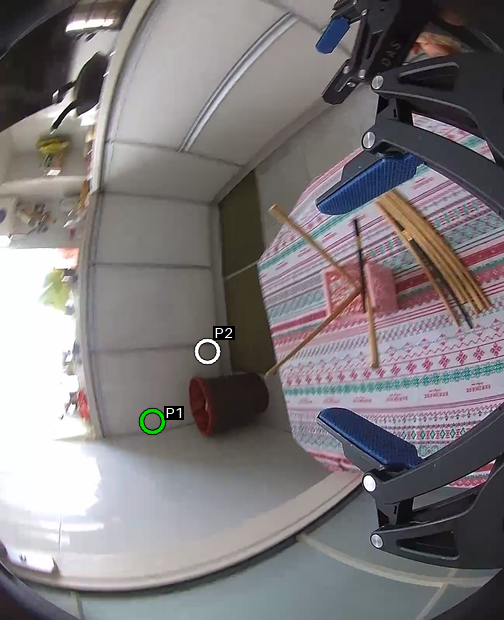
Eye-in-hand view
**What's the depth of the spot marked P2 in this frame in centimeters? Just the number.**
119.1

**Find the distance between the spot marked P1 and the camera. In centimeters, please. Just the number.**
97.1

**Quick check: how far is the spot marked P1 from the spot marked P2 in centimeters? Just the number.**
45.2

